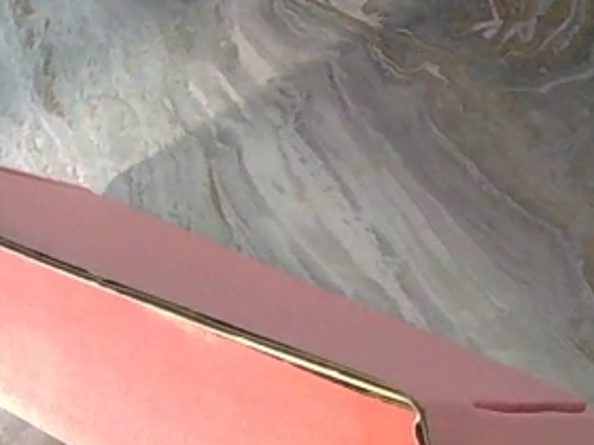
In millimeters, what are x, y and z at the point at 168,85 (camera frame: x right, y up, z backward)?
(-47, 51, -318)

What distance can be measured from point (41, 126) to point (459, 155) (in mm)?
174

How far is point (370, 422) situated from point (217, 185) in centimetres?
19.6

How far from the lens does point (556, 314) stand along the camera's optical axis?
23.0 centimetres

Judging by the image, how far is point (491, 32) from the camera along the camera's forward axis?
0.261 metres

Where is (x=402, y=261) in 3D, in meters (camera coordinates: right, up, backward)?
(0.033, -0.012, -0.257)

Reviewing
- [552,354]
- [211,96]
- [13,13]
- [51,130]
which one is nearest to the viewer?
[552,354]

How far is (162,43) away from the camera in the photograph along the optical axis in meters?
0.325

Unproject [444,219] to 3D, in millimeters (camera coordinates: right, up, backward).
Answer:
(46, 1, -253)

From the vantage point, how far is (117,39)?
336mm

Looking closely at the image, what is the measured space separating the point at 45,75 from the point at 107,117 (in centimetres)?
4.0

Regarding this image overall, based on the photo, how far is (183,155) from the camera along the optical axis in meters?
0.307

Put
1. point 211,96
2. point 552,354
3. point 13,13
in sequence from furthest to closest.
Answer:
1. point 13,13
2. point 211,96
3. point 552,354

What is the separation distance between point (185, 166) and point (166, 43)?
5.3 centimetres

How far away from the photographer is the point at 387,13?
28.1cm

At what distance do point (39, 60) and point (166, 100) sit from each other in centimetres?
6.9

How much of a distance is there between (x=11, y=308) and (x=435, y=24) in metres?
0.176

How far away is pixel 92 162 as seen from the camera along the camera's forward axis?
1.071 ft

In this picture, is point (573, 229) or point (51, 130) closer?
point (573, 229)

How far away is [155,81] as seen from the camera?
0.322 meters

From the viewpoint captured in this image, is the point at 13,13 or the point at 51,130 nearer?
the point at 51,130

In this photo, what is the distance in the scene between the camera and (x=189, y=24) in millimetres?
321
